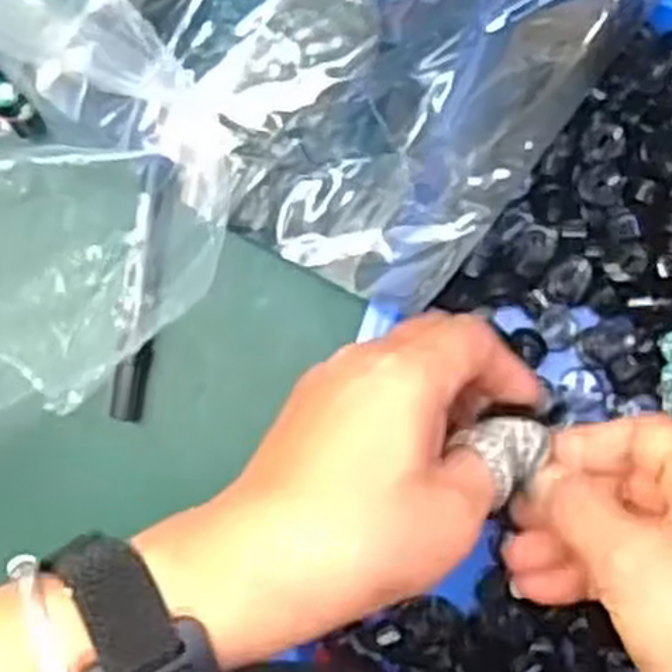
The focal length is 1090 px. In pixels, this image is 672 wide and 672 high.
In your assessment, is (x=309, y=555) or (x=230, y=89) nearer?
(x=309, y=555)

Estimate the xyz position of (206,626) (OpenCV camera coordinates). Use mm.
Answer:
(-35, 78, 300)

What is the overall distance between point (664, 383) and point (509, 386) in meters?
0.163

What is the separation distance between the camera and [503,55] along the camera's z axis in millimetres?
512

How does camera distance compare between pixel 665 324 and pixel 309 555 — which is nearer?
pixel 309 555

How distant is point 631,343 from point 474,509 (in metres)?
0.214

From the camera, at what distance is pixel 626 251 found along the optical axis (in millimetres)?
513

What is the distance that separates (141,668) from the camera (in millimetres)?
288

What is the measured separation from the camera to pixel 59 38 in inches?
19.88

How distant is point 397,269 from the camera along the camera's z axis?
46.0 centimetres

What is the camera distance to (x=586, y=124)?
1.721ft

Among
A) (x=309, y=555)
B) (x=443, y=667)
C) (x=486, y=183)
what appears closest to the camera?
(x=309, y=555)

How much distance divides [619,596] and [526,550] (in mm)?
51

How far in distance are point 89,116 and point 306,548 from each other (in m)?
0.290

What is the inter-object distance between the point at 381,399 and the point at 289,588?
0.060 m

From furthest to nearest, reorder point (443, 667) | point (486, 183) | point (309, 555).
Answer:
point (443, 667)
point (486, 183)
point (309, 555)

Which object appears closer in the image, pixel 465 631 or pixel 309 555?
pixel 309 555

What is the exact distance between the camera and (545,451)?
1.258ft

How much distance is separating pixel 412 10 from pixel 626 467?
27.2 cm

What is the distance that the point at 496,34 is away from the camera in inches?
20.39

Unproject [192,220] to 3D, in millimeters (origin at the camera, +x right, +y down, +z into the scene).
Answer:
(-72, -59, 542)

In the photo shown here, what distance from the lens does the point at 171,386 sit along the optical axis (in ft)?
1.786

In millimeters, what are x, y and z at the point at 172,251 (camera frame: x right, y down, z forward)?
(-82, -43, 542)
